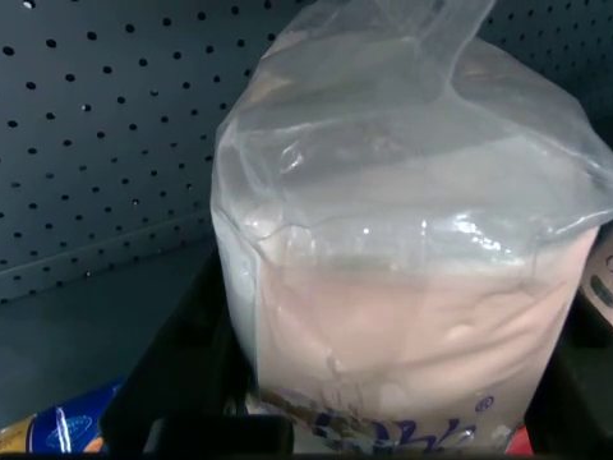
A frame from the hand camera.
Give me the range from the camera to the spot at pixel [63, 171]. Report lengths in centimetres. Approximately 36.8 cm
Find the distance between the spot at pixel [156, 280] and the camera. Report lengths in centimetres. Approximately 45.2 cm
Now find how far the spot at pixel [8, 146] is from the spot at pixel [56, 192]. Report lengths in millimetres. Approximately 52 mm
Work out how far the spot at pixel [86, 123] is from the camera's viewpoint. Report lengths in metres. Approximately 0.347 m
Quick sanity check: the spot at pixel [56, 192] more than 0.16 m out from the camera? Yes
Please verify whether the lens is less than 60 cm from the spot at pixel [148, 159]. Yes
